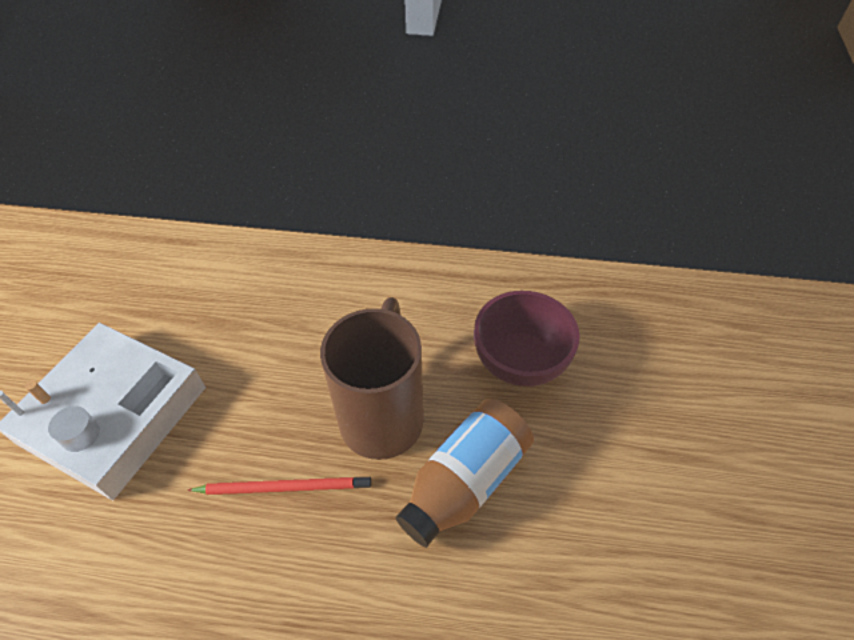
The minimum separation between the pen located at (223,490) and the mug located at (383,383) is 16 mm.
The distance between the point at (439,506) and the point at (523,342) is 182 mm.
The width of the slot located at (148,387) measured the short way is 23 mm.
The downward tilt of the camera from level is 54°.
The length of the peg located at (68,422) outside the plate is 19 mm.
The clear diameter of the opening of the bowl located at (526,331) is 78 mm.
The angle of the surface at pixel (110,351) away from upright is 90°.
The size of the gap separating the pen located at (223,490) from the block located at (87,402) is 47 mm.
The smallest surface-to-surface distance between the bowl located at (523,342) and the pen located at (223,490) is 127 mm.
